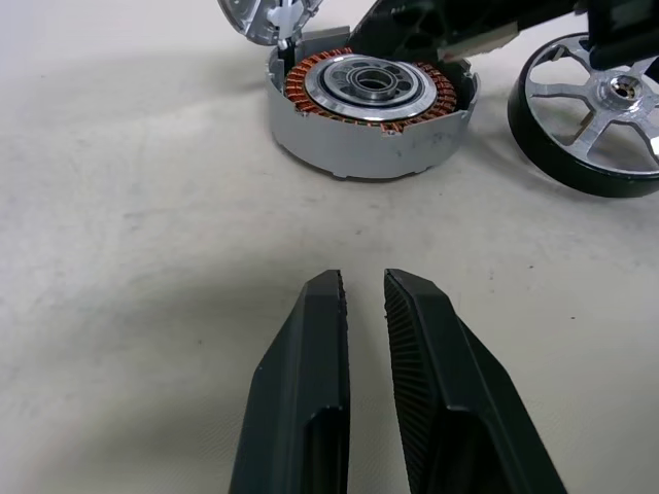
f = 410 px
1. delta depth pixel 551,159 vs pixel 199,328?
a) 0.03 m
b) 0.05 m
b)
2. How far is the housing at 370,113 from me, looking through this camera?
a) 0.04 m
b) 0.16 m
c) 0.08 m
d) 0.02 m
b)
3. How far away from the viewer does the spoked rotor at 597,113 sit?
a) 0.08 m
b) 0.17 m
b)
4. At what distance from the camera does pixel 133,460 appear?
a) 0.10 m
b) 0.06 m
a)
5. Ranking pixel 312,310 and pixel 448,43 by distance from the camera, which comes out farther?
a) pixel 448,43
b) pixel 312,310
a)
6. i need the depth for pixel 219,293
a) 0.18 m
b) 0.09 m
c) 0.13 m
c)
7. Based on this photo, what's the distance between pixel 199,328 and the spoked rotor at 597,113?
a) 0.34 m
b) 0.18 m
b)
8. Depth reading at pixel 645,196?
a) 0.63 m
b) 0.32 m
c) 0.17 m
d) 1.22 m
c)
